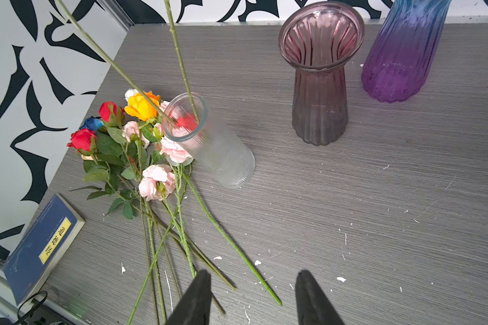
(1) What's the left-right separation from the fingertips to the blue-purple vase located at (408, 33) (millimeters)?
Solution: The sideways correction needed to align the end effector with the blue-purple vase located at (408, 33) is 220 millimeters to the right.
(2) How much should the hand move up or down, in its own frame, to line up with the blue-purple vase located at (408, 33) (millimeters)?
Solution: In the end effector's frame, the vertical correction needed to align with the blue-purple vase located at (408, 33) is 82 millimeters up.
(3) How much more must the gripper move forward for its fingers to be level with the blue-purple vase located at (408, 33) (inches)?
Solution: In the gripper's forward direction, the gap from the tips to the blue-purple vase located at (408, 33) measures 11.4 inches.
